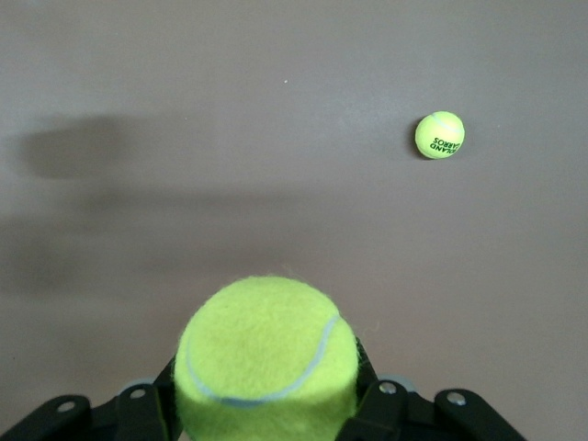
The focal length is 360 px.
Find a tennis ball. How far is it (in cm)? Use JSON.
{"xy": [266, 367], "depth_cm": 10.5}
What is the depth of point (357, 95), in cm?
55.2
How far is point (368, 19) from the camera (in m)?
0.529
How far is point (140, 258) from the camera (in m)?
0.615
